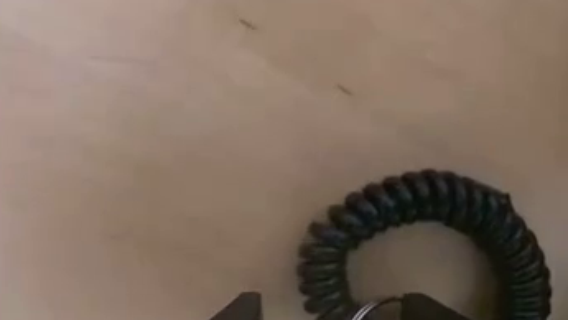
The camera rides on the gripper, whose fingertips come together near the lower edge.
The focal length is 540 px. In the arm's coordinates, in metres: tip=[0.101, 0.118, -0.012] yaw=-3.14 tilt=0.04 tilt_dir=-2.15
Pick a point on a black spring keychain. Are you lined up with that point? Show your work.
Black spring keychain: pixel (427, 282)
Spot straight below the gripper: (337, 316)
Error right in the image: about 0.018 m
Error up in the image: about 0.007 m
Image right, in the arm's axes = (cos(yaw), sin(yaw)) = (cos(-3.14), sin(-3.14)) = (-1.000, -0.002)
Image up, in the arm's axes = (-sin(yaw), cos(yaw)) = (0.002, -1.000)
Move = error right * image right + error up * image up = 0.018 * (-1.000, -0.002) + 0.007 * (0.002, -1.000) = (-0.018, -0.007) m
Goal = tip + move = (0.101, 0.118) + (-0.018, -0.007) = (0.083, 0.111) m
Distance to move = sqrt((-0.018)^2 + (-0.007)^2) = 0.019 m
Lined up (within 0.02 m)? 0.019 < 0.02, so yes
